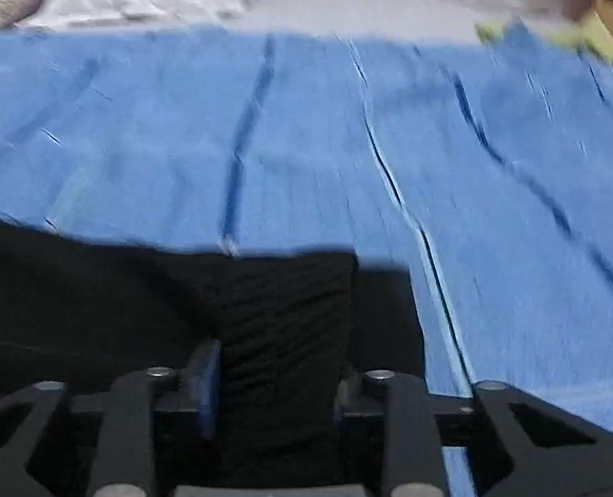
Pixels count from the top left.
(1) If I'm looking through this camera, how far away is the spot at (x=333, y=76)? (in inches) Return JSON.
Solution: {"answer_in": 20.6}
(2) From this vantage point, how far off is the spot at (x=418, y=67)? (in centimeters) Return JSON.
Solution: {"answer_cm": 55.9}
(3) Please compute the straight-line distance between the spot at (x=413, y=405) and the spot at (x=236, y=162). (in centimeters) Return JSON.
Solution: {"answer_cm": 28.3}
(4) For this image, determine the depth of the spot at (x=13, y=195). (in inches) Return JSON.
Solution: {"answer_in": 11.5}
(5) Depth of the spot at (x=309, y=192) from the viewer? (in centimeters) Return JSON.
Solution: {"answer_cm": 31.8}
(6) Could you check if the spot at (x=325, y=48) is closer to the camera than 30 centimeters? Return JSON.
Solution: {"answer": false}
